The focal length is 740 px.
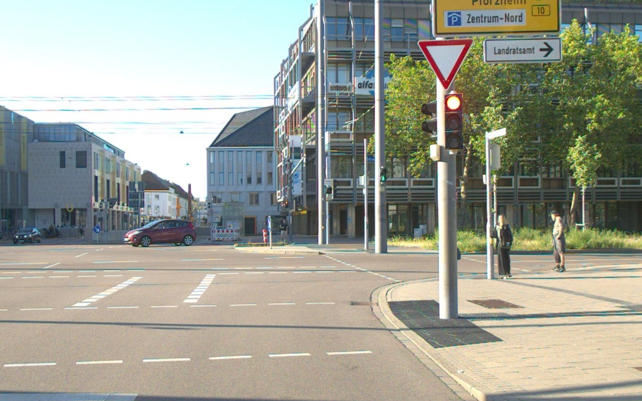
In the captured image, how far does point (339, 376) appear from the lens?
7220 mm

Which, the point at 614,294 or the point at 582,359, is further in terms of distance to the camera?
the point at 614,294

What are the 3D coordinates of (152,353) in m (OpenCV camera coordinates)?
(-1.89, 1.64, 8.23)

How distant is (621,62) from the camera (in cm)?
5775

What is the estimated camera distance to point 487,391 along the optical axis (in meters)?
6.56

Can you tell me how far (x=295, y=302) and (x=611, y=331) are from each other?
5.64 metres

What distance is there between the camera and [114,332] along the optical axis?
384 inches

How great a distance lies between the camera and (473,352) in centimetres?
844

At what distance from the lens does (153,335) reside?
954 centimetres

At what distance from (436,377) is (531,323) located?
3628mm

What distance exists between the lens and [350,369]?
7692 mm

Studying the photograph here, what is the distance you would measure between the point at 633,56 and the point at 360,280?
150ft

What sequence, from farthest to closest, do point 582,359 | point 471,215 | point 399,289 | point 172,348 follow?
point 471,215
point 399,289
point 172,348
point 582,359

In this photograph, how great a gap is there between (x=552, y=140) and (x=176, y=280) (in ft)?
147

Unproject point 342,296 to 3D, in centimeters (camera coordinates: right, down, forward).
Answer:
(41, 178, 1443)

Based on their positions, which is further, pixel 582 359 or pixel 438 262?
pixel 438 262

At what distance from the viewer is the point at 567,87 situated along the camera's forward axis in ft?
196

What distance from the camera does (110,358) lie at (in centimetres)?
793

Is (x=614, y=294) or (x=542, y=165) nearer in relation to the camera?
(x=614, y=294)

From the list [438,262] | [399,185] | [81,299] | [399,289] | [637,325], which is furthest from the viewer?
[399,185]

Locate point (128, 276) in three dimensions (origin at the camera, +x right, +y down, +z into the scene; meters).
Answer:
(-5.03, 1.89, 19.15)

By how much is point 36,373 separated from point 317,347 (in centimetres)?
320

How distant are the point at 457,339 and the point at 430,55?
14.2 ft
